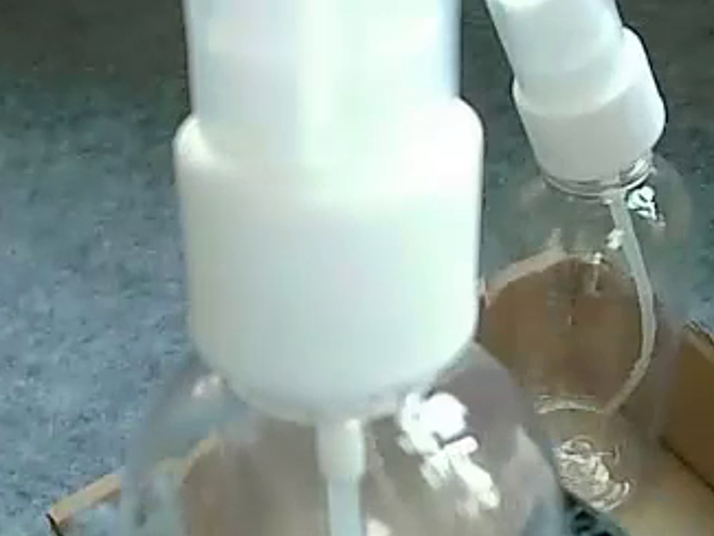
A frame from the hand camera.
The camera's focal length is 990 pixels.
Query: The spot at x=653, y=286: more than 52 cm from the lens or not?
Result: no
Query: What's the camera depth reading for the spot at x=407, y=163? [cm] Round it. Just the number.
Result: 8
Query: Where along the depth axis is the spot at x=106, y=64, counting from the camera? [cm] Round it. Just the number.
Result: 43
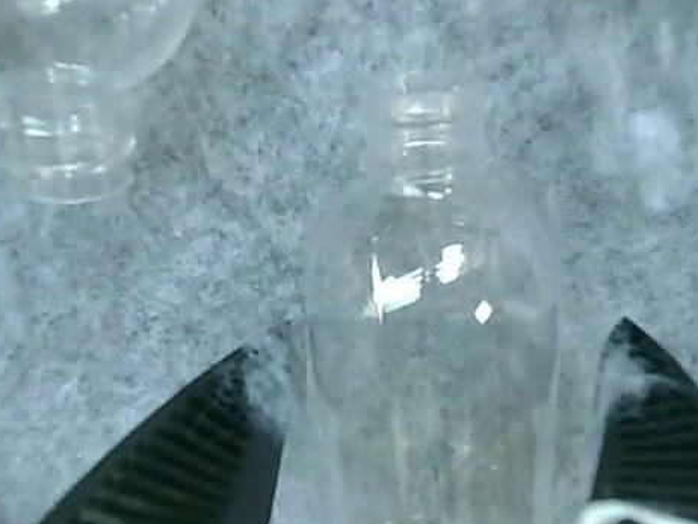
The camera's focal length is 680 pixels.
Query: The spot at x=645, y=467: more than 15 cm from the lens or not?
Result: no
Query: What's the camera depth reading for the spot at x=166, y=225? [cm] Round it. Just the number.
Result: 13
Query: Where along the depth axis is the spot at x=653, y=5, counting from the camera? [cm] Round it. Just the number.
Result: 11
